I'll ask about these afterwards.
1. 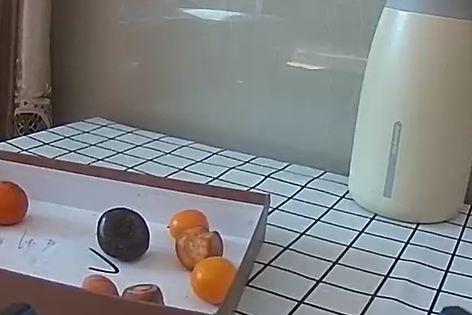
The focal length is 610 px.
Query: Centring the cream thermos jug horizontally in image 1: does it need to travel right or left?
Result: Left
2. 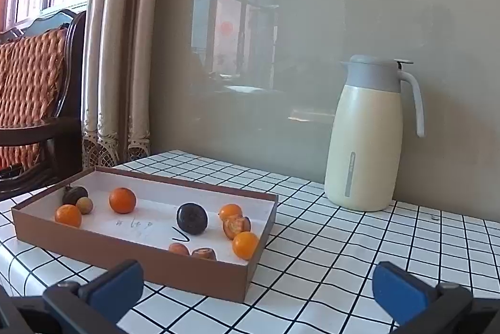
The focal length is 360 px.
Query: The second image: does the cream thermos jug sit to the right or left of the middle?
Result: Right
